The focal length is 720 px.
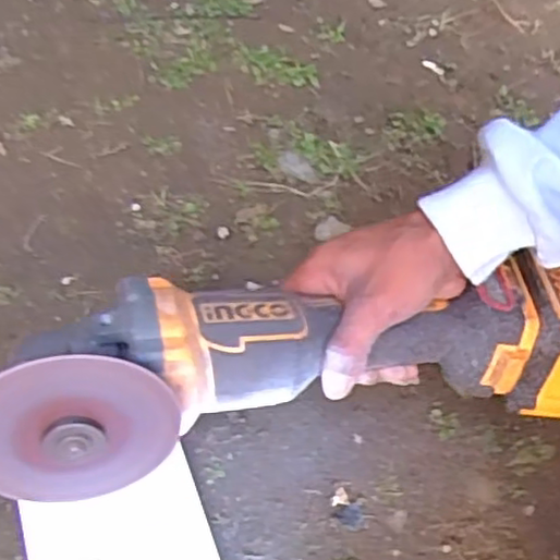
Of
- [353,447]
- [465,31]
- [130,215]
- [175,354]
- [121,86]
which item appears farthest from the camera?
[465,31]

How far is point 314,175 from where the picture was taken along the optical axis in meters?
0.643

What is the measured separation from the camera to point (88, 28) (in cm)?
79.6

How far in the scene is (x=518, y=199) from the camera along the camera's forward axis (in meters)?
0.387

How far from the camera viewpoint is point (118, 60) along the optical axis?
0.756 metres

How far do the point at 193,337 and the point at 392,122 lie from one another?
0.411 meters

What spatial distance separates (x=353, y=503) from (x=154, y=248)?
26.5 cm

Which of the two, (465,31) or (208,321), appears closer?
(208,321)

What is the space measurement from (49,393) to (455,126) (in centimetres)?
51.4

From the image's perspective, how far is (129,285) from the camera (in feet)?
1.240

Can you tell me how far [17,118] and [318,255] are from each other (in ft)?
1.280

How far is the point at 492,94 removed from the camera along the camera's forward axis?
742mm

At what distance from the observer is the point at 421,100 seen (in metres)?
0.737

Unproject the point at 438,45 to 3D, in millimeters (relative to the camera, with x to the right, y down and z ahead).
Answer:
(171, -250, 804)

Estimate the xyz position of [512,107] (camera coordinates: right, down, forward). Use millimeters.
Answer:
(231, -169, 731)

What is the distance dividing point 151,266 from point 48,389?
0.866 feet

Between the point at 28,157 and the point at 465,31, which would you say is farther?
the point at 465,31

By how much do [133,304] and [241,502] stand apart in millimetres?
153

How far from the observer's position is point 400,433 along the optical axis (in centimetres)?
47.5

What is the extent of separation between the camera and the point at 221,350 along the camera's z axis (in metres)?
0.368

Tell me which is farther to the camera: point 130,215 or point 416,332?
point 130,215

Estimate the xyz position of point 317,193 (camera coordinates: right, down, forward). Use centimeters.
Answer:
(3.3, -7.3, 63.2)

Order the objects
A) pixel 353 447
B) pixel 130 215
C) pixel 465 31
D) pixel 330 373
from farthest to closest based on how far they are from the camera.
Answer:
pixel 465 31, pixel 130 215, pixel 353 447, pixel 330 373
